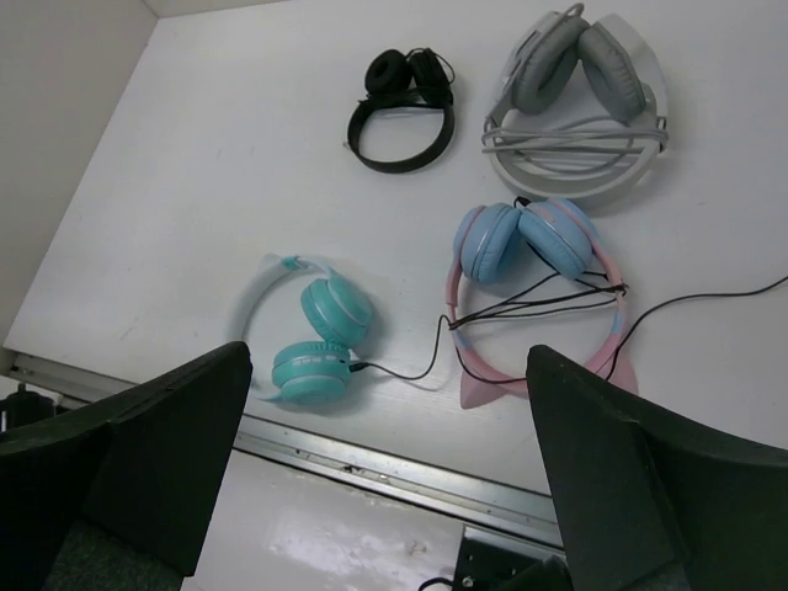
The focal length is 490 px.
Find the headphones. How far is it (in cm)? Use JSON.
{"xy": [570, 160], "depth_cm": 55.8}
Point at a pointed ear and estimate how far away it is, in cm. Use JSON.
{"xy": [477, 393], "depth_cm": 50.3}
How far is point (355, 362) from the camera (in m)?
0.565
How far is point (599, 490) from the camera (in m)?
0.094
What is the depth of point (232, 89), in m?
0.816
